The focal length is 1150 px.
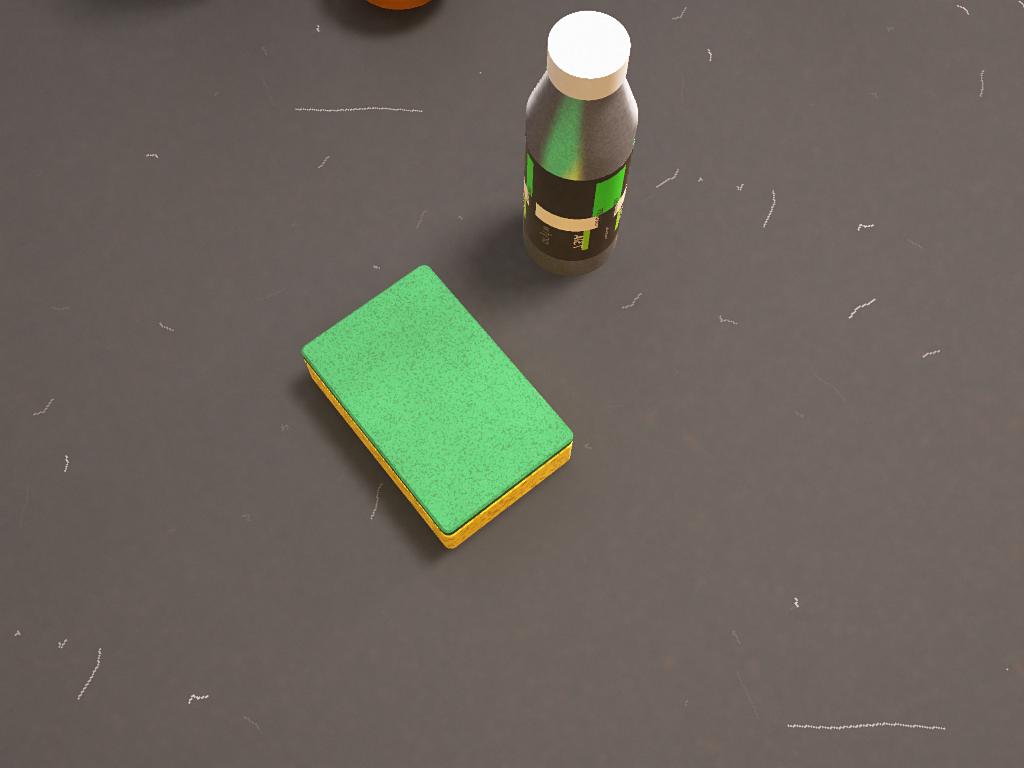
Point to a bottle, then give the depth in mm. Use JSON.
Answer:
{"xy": [578, 145], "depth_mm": 442}

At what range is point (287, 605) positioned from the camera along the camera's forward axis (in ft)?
1.571

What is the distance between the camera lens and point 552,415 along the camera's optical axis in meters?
0.480

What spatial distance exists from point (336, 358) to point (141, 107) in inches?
7.35

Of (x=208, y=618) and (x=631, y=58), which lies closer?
(x=208, y=618)

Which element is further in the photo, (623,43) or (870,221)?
(870,221)

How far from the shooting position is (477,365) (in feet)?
1.602

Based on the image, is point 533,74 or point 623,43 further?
point 533,74

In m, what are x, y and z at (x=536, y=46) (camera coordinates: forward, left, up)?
(0.586, -0.013, 0.172)

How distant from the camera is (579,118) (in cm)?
43.2

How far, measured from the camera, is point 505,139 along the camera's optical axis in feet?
1.855

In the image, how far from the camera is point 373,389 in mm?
484

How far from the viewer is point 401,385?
48.5cm

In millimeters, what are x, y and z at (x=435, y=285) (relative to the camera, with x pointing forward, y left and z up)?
(503, 33, 43)

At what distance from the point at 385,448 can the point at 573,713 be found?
5.18 inches

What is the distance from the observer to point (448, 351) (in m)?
0.491

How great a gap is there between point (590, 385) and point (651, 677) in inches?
5.13

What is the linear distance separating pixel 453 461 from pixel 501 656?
0.270 feet
